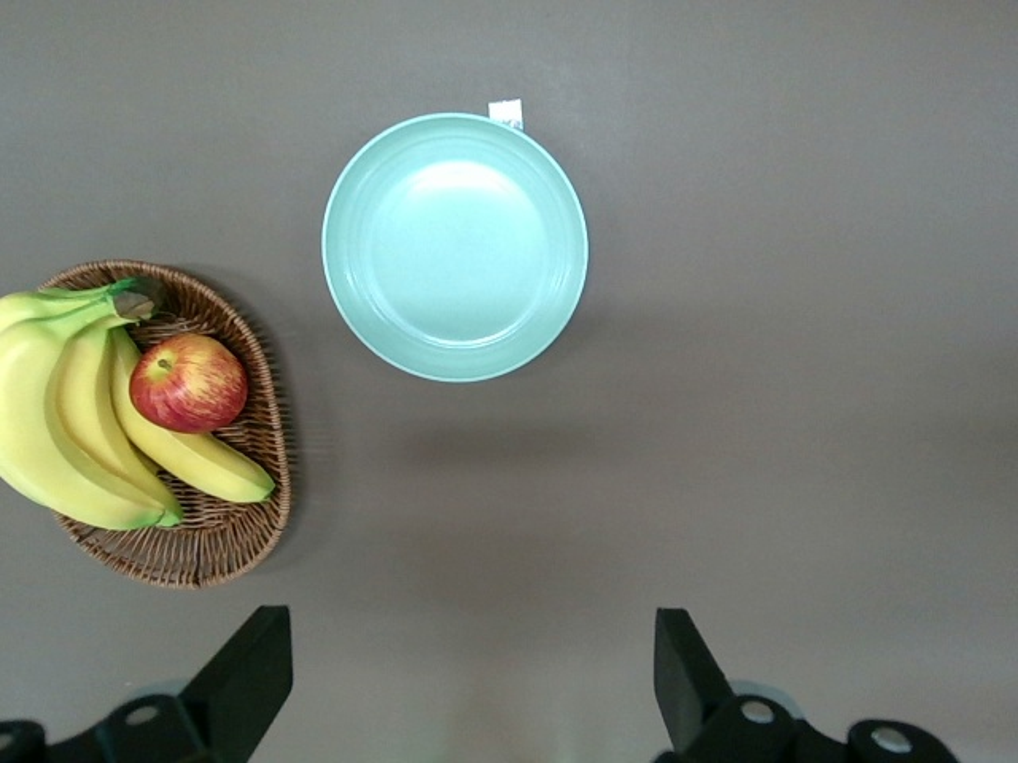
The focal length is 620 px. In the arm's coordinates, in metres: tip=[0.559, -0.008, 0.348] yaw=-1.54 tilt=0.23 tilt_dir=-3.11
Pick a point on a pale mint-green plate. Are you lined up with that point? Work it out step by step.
Pale mint-green plate: pixel (454, 229)
Spot straight below the gripper: (500, 330)
Offset right in the image ≈ -0.034 m
Offset up in the image ≈ 0.078 m
Image right, in the arm's axes = (cos(yaw), sin(yaw)) = (cos(-1.54), sin(-1.54)) = (0.031, -1.000)
Image up, in the arm's axes = (-sin(yaw), cos(yaw)) = (1.000, 0.031)
Move = offset right * image right + offset up * image up = -0.034 * (0.031, -1.000) + 0.078 * (1.000, 0.031) = (0.077, 0.036) m
Target = tip + move = (0.559, -0.008) + (0.077, 0.036) = (0.636, 0.028) m
Length of the move = sqrt(0.077^2 + 0.036^2) = 0.085 m
Lined up (within 0.02 m)? 0.085 >= 0.02, so no
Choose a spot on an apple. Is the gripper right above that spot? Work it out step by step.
Apple: pixel (188, 382)
Spot straight below the gripper: (500, 330)
Offset right in the image ≈ -0.224 m
Offset up in the image ≈ -0.019 m
Image right, in the arm's axes = (cos(yaw), sin(yaw)) = (cos(-1.54), sin(-1.54)) = (0.031, -1.000)
Image up, in the arm's axes = (-sin(yaw), cos(yaw)) = (1.000, 0.031)
Move = offset right * image right + offset up * image up = -0.224 * (0.031, -1.000) + (-0.019) * (1.000, 0.031) = (-0.026, 0.223) m
Target = tip + move = (0.559, -0.008) + (-0.026, 0.223) = (0.533, 0.215) m
Length of the move = sqrt((-0.026)^2 + 0.223^2) = 0.225 m
Lined up (within 0.02 m)? 0.225 >= 0.02, so no
